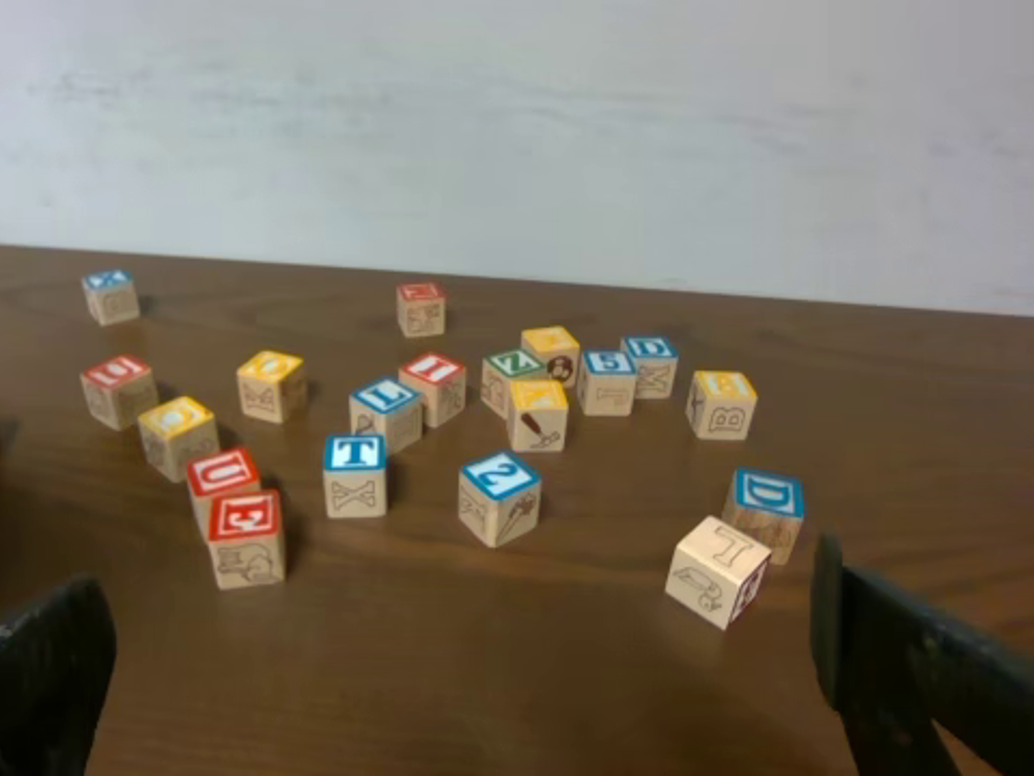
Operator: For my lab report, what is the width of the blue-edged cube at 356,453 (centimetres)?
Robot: 3.0 cm
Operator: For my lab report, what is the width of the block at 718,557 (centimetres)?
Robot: 3.6 cm
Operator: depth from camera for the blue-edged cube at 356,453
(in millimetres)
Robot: 348 mm
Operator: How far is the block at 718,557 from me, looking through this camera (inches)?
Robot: 11.7 in
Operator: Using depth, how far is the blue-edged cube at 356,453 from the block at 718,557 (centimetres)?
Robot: 17.4 cm
